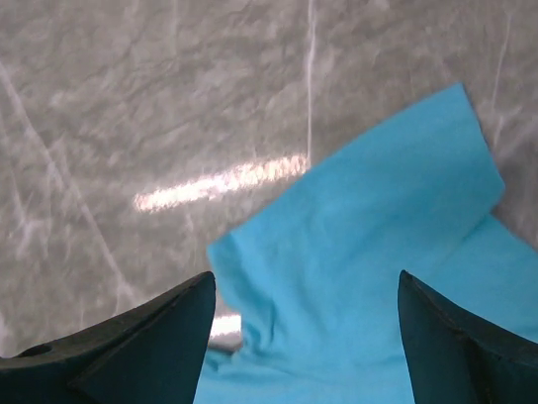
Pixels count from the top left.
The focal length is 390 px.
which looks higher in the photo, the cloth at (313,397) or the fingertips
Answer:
The fingertips
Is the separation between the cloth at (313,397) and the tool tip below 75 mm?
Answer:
No
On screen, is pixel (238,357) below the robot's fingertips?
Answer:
Yes
